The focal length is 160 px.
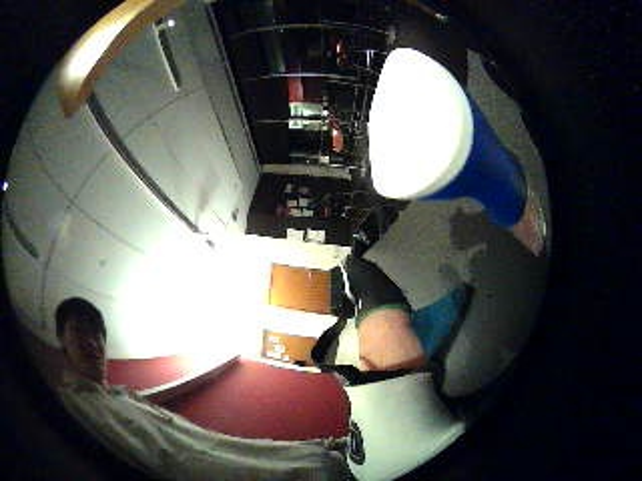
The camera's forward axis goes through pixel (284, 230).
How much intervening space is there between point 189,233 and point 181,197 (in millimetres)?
553

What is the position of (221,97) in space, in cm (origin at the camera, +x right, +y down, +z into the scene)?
(-126.0, -265.8, 232.3)

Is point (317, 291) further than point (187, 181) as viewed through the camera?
Yes

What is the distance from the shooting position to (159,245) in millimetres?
1627

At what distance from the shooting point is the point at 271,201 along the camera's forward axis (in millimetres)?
4566

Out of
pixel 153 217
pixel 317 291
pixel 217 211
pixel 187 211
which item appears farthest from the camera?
pixel 317 291

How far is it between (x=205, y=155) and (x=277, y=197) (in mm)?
2534

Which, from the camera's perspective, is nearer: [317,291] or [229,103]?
[229,103]

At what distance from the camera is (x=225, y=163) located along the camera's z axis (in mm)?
3011

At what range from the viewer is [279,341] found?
14.594 ft

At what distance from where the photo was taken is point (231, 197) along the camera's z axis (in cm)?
344.9

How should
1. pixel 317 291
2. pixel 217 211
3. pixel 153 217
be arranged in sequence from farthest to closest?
pixel 317 291 > pixel 217 211 > pixel 153 217

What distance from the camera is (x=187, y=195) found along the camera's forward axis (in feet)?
6.856

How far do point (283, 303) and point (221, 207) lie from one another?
3.283 meters

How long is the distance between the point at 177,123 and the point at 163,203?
116.1 centimetres

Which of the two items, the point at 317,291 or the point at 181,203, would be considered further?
the point at 317,291

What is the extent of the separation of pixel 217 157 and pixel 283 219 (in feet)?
7.631

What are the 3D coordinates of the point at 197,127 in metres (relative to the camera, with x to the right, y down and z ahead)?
(-1.403, -1.659, 1.983)

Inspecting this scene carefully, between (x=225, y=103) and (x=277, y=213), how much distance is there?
304.6cm

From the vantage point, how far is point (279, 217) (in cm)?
430.5

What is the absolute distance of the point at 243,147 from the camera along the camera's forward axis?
3681mm

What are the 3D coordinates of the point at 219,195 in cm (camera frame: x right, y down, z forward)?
(-131.9, -70.5, 295.8)

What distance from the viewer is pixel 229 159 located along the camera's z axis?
3.127 meters
